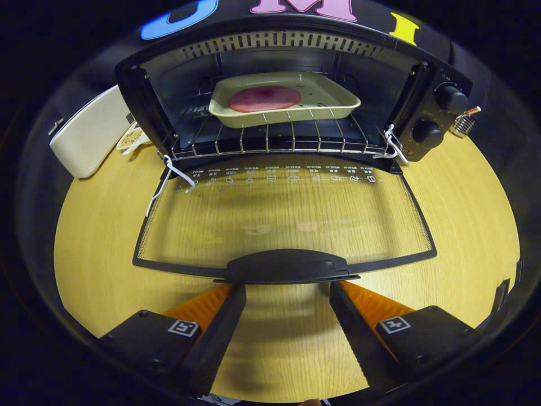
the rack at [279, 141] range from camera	175 mm
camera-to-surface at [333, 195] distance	202 mm
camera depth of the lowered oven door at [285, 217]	193 mm
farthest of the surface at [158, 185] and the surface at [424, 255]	the surface at [158, 185]
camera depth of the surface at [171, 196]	218 mm
